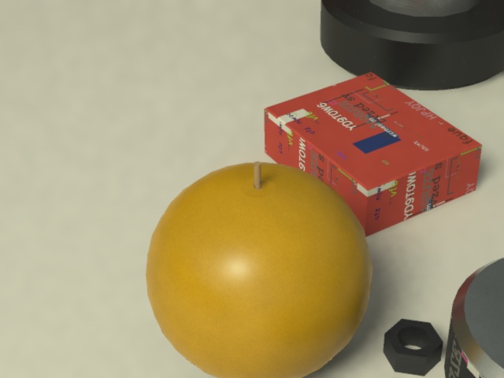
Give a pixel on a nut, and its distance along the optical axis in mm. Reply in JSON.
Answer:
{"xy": [416, 338], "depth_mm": 381}

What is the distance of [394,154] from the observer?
1.457 feet

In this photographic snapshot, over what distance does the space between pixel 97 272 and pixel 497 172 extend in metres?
0.20

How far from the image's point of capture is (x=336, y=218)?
33.9 centimetres

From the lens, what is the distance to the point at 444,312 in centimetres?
39.9

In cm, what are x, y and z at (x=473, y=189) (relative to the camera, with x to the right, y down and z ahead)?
(10.5, 0.0, 46.5)

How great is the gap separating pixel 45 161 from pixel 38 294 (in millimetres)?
102

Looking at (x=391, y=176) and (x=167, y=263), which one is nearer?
(x=167, y=263)

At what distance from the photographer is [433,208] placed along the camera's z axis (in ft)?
1.49

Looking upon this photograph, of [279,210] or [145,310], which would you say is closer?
[279,210]

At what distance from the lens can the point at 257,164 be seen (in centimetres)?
33.3

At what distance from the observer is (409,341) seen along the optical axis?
0.38 m

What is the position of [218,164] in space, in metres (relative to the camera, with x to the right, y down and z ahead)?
(-0.017, -0.012, 0.488)

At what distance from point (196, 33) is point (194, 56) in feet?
0.10

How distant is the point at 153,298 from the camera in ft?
1.14

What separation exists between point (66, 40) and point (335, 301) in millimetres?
332

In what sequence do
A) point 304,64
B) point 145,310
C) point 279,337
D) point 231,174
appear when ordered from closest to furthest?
1. point 279,337
2. point 231,174
3. point 145,310
4. point 304,64

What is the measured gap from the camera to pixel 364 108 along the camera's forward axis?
47.8 centimetres
